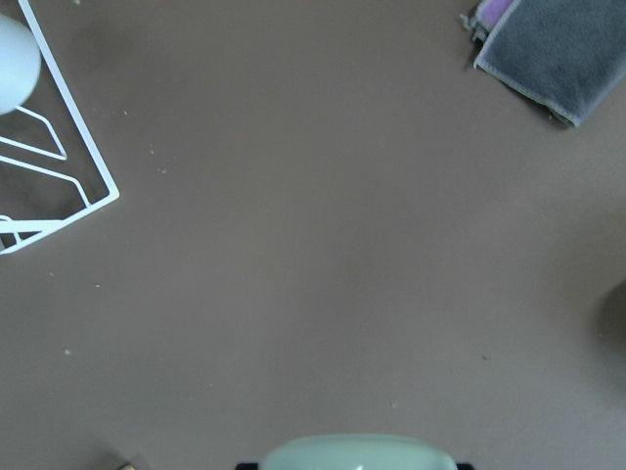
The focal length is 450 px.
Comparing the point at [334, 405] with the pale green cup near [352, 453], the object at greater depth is the point at [334, 405].
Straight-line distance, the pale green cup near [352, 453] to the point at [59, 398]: 42.9 cm.
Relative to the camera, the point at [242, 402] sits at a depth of 43.1 cm.
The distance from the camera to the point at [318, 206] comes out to 41.5 cm.
